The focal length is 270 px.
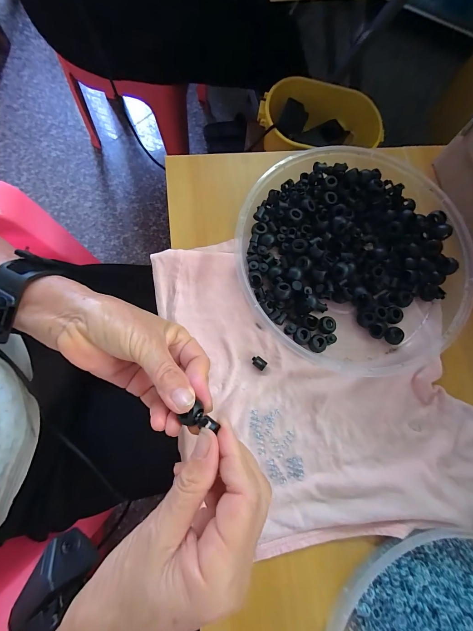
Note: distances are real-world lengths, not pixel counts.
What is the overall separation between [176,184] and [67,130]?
854 mm

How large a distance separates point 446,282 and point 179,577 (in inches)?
12.94

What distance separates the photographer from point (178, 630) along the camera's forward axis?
0.130 meters

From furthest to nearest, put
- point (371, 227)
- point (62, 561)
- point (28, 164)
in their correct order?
1. point (28, 164)
2. point (371, 227)
3. point (62, 561)

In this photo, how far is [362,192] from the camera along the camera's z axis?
293 mm

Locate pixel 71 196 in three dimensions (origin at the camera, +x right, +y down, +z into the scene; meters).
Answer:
(-0.510, -0.373, 0.859)

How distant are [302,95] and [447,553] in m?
0.745

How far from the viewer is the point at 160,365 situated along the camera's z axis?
189 millimetres

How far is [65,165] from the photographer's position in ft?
2.884

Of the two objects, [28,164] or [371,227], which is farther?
[28,164]

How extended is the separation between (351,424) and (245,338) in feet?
0.424

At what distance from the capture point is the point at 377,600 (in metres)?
0.216

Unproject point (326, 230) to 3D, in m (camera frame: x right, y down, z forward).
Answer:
(0.096, -0.090, 0.280)

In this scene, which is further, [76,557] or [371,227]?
[371,227]

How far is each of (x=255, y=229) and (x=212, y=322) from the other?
0.353 feet

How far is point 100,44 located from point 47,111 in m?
0.578

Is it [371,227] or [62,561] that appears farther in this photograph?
[371,227]

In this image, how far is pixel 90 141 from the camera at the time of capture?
898mm

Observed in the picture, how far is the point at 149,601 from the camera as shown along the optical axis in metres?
0.130

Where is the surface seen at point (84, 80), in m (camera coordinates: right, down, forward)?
(-0.347, -0.542, 0.630)

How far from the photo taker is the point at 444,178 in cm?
31.1

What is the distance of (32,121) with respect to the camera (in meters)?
0.898

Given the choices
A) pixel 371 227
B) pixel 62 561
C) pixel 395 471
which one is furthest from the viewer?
pixel 371 227
